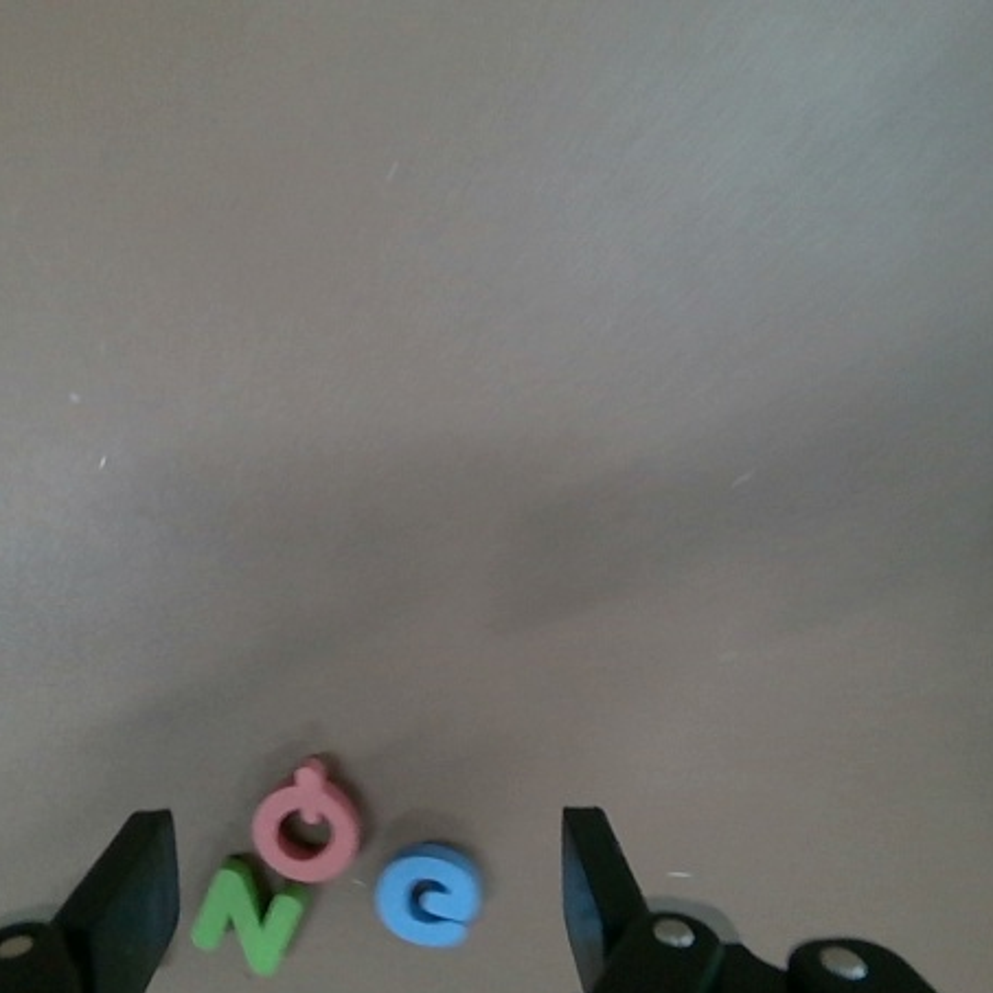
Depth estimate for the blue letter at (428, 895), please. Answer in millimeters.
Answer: 265 mm
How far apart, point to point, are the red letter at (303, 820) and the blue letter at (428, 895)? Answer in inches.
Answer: 1.8 in
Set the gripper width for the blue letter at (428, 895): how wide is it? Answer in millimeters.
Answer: 33 mm
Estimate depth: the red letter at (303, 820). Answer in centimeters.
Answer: 27.0 cm
